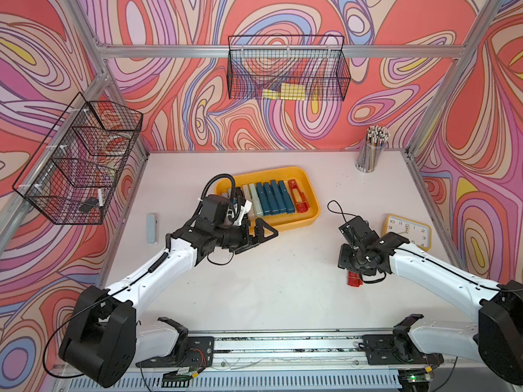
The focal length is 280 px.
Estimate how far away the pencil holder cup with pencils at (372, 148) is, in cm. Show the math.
True span: about 19.9 cm
Opposite edges: (363, 171), (380, 126)
Span in pixels = sqrt((380 - 363)^2 + (171 - 126)^2) = 48 px
Depth = focal length * true span / span in pixels = 280 * 19.9 / 48 = 116.1 cm
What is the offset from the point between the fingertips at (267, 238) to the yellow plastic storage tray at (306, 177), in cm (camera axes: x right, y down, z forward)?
14.7, -17.5, 25.5
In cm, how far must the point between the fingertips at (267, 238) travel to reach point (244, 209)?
10.9
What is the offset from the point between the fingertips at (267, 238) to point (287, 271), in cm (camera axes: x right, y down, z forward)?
6.3, 12.4, 9.0
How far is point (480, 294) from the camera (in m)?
0.452
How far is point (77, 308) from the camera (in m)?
0.423
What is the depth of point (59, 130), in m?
0.757
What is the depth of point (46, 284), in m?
0.717
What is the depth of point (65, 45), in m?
0.793
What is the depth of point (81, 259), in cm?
85.5
